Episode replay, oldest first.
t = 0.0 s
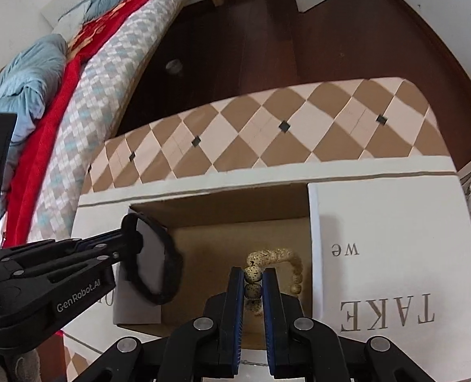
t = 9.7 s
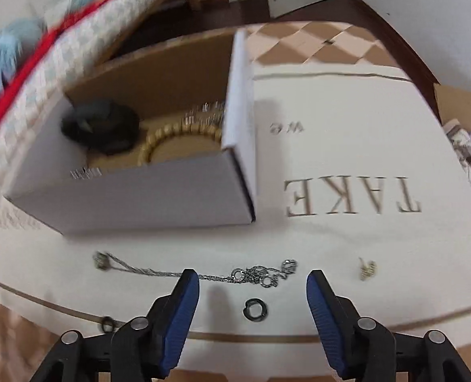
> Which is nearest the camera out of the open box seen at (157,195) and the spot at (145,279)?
The open box seen at (157,195)
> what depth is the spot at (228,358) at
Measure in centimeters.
11.6 centimetres
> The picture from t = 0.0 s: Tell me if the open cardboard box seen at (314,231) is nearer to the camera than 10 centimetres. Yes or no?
No
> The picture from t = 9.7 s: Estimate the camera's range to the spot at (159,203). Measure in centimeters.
13.0 centimetres
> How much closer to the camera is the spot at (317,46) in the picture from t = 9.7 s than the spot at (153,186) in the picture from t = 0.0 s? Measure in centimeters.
8.3 centimetres
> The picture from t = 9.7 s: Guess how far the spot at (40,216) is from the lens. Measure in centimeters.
15.1 centimetres
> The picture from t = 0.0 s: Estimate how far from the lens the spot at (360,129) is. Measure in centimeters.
25.8 centimetres
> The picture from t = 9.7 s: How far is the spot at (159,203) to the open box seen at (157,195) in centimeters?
0.8 centimetres
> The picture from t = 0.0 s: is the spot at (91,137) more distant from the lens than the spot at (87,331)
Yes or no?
Yes
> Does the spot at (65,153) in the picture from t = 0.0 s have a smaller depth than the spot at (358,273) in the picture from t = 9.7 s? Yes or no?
No
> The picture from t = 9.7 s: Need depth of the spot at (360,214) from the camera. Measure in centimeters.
14.3 centimetres
